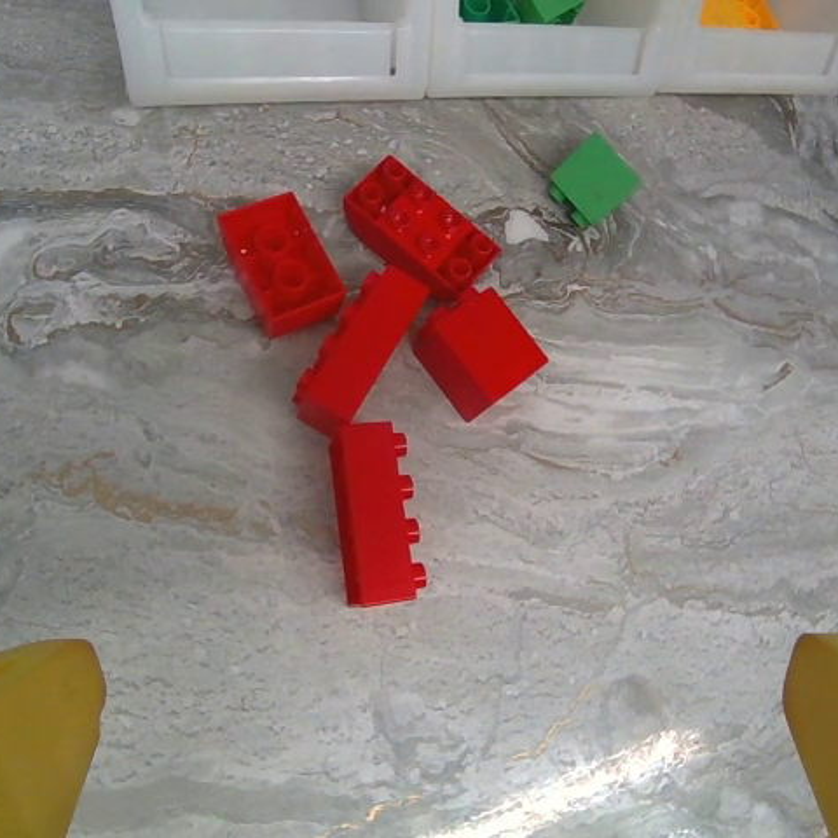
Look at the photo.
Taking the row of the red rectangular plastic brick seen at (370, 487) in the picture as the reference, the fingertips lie below it.
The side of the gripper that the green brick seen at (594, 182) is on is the right.
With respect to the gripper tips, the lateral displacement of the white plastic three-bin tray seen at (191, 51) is 9.3 cm to the left.
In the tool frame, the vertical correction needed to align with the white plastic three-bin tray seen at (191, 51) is 8.7 cm up.
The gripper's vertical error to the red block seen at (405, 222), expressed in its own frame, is 2.3 cm up.
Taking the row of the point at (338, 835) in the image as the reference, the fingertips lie above it.
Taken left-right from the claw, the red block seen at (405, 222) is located 1.4 cm to the left.
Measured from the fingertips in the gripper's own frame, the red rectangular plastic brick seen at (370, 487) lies 2.4 cm to the left, 5.4 cm down and 13.8 cm forward.
